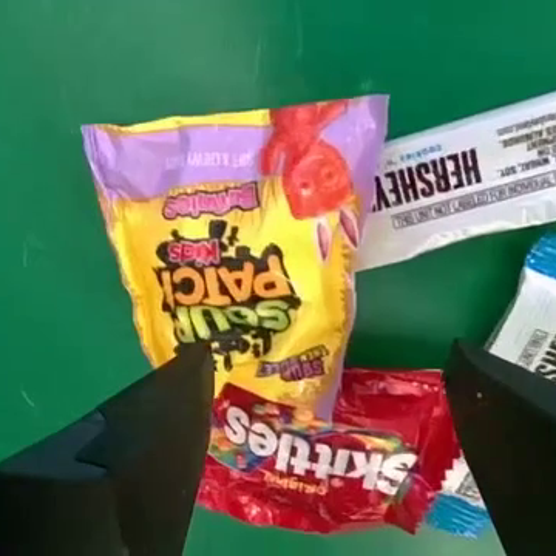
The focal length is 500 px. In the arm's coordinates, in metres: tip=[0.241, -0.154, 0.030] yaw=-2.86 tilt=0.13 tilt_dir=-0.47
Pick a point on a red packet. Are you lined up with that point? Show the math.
Red packet: pixel (328, 456)
Spot straight below the gripper: (337, 336)
Gap right in the image ~ -0.002 m
Gap up in the image ~ -0.041 m
Image right, in the arm's axes = (cos(yaw), sin(yaw)) = (cos(-2.86), sin(-2.86)) = (-0.961, -0.278)
Image up, in the arm's axes = (-sin(yaw), cos(yaw)) = (0.278, -0.961)
Move = gap right * image right + gap up * image up = -0.002 * (-0.961, -0.278) + (-0.041) * (0.278, -0.961) = (-0.009, 0.040) m
Target = tip + move = (0.241, -0.154) + (-0.009, 0.040) = (0.232, -0.114) m
Distance to move = sqrt((-0.009)**2 + 0.040**2) = 0.041 m
Lined up (within 0.02 m)? 0.041 >= 0.02, so no
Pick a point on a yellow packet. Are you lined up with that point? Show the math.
Yellow packet: pixel (240, 280)
Spot straight below the gripper: (337, 336)
Gap right in the image ~ -0.024 m
Gap up in the image ~ 0.014 m
Image right, in the arm's axes = (cos(yaw), sin(yaw)) = (cos(-2.86), sin(-2.86)) = (-0.961, -0.278)
Image up, in the arm's axes = (-sin(yaw), cos(yaw)) = (0.278, -0.961)
Move = gap right * image right + gap up * image up = -0.024 * (-0.961, -0.278) + 0.014 * (0.278, -0.961) = (0.027, -0.007) m
Target = tip + move = (0.241, -0.154) + (0.027, -0.007) = (0.268, -0.161) m
Distance to move = sqrt(0.027**2 + (-0.007)**2) = 0.028 m
Lined up (within 0.02 m)? 0.028 >= 0.02, so no
